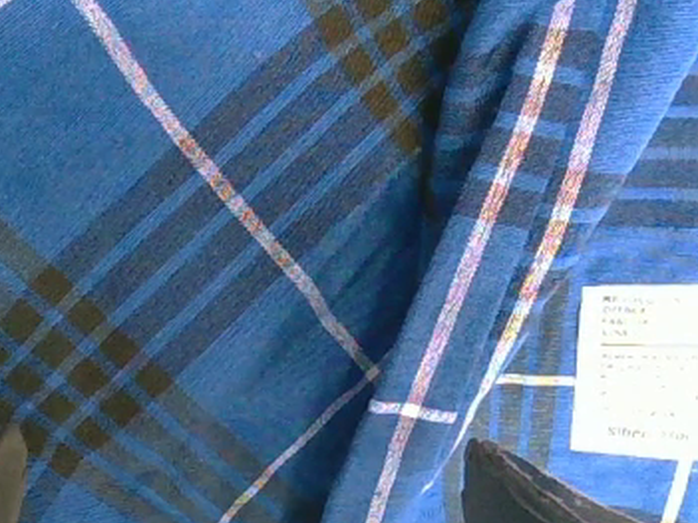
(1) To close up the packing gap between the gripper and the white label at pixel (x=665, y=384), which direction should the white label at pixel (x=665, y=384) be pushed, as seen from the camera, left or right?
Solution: left
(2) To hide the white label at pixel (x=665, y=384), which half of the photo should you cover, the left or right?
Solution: right
